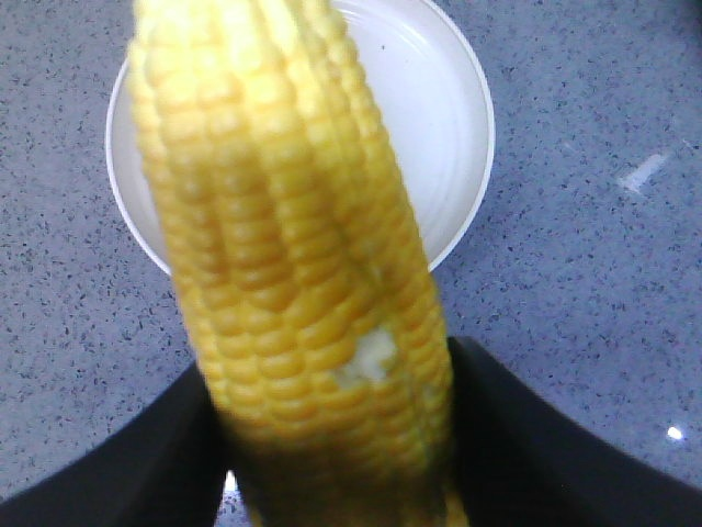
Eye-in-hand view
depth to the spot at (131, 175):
27.8 centimetres
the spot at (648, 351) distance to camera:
27.4 centimetres
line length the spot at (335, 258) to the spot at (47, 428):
25.5 centimetres
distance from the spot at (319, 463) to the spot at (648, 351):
24.5 centimetres
